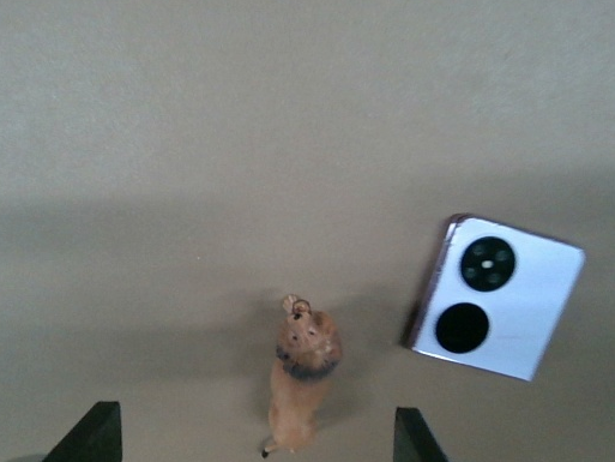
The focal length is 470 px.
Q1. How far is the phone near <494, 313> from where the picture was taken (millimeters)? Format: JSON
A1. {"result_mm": 266}

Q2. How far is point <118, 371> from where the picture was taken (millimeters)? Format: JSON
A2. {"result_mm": 288}

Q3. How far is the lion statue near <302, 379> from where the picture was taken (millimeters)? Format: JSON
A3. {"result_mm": 221}

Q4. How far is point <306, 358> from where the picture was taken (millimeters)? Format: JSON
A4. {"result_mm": 211}

